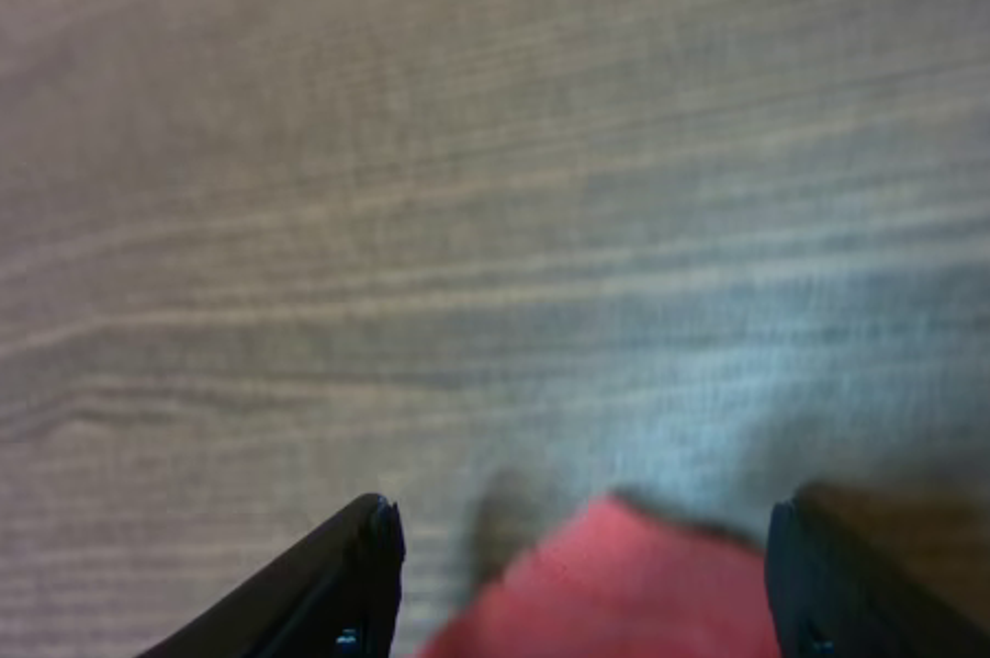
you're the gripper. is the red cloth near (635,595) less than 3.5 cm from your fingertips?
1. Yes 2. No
1
